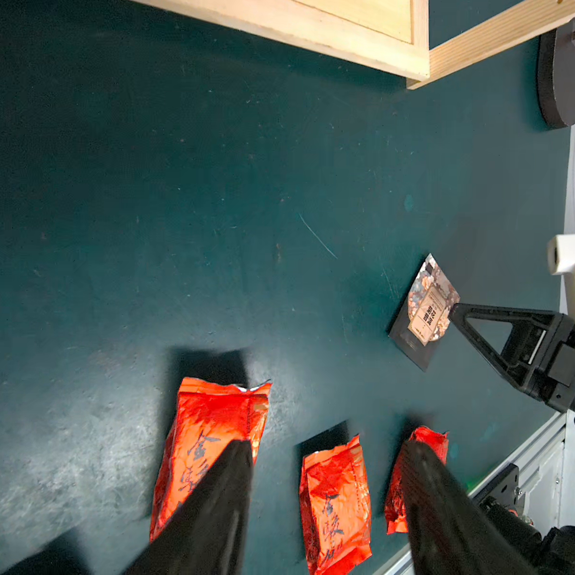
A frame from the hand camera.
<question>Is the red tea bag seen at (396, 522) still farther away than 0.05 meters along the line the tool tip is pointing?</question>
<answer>Yes</answer>
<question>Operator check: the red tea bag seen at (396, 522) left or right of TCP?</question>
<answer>Right</answer>
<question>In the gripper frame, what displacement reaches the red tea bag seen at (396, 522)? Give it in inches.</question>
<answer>Right by 2.5 inches, then down by 9.2 inches, then forward by 4.2 inches</answer>
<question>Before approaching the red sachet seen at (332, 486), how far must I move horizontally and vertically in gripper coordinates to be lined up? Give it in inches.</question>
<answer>Right by 0.1 inches, then down by 6.1 inches</answer>
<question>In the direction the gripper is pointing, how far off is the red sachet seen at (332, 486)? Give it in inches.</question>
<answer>3.5 inches</answer>
